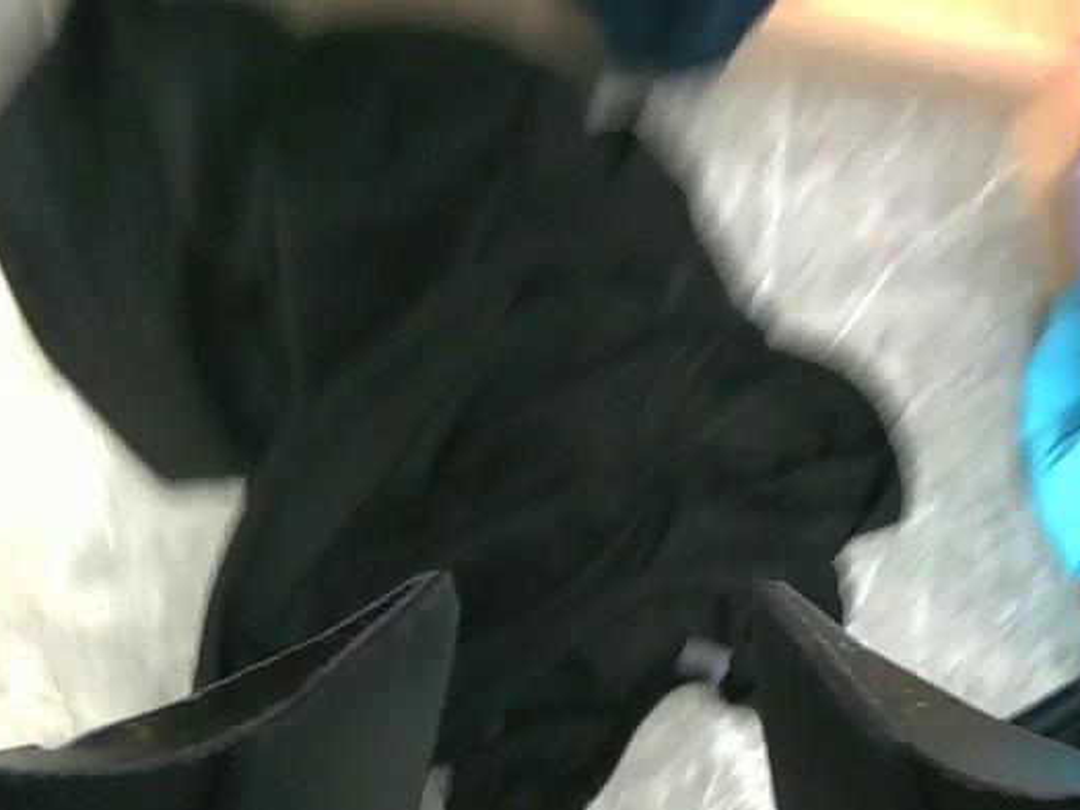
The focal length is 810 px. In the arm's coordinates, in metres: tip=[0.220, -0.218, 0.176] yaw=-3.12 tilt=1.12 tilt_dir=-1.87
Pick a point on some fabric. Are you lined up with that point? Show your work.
Fabric: at (345, 268)
Going straight down, the gripper lands at: (368, 605)
Offset right in the image ~ -0.024 m
Offset up in the image ~ 0.106 m
Image right, in the arm's axes = (cos(yaw), sin(yaw)) = (cos(-3.12), sin(-3.12)) = (-1.000, -0.022)
Image up, in the arm's axes = (-sin(yaw), cos(yaw)) = (0.022, -1.000)
Move = offset right * image right + offset up * image up = -0.024 * (-1.000, -0.022) + 0.106 * (0.022, -1.000) = (0.026, -0.105) m
Target = tip + move = (0.220, -0.218) + (0.026, -0.105) = (0.246, -0.323) m
Distance to move = sqrt(0.026**2 + (-0.105)**2) = 0.108 m
Lined up (within 0.02 m)? 0.108 >= 0.02, so no
